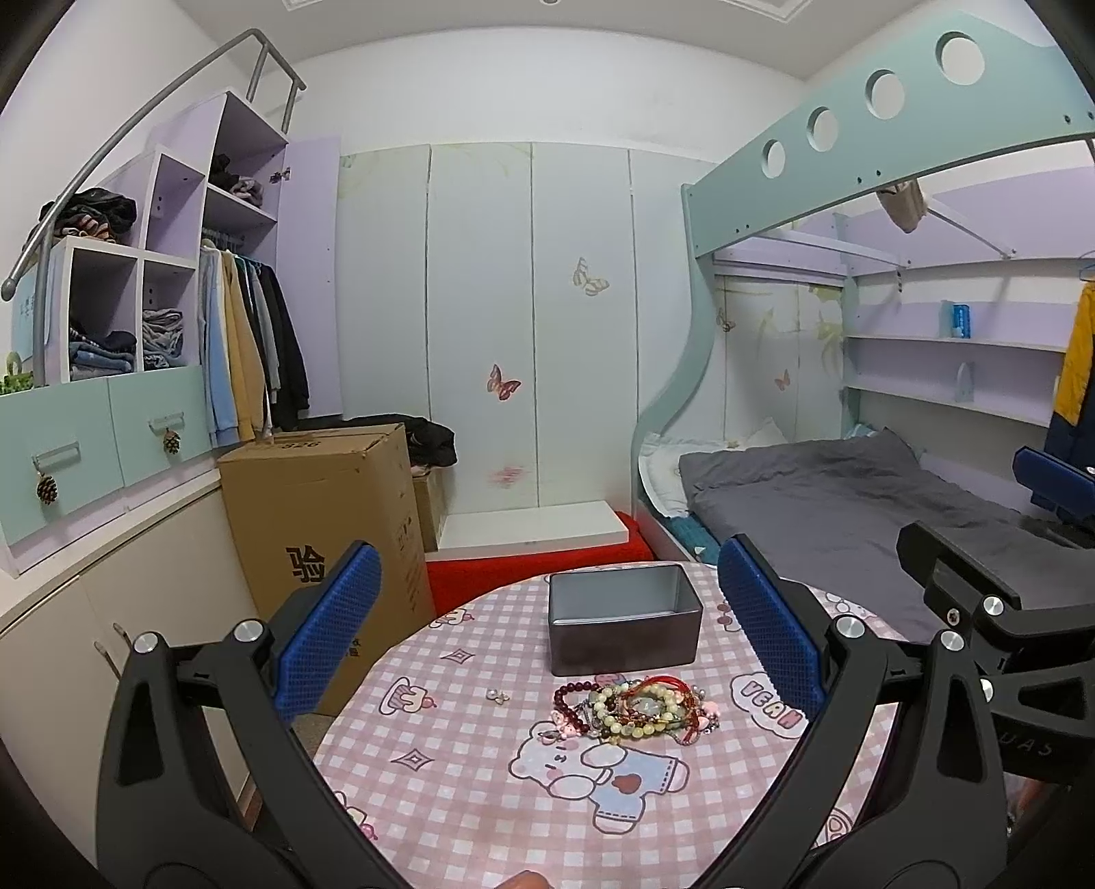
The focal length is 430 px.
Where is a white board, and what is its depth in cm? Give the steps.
Location: (583, 257)
Edges: (534, 327), (635, 325)
Size in the image = sqrt((635 - 534)^2 + (327 - 325)^2) = 101 px
Actual size ≈ 38.3 cm
Distance from the camera = focal length * actual size / size in the image = 430 * 38.3 / 101 = 163.1 cm
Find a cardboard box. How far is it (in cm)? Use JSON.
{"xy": [431, 479], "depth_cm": 132.7}
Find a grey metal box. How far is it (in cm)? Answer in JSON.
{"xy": [629, 600], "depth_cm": 43.4}
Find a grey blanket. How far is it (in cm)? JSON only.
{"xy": [822, 511], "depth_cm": 103.5}
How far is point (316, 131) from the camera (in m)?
1.270
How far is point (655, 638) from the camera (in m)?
0.342
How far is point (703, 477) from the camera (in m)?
1.343
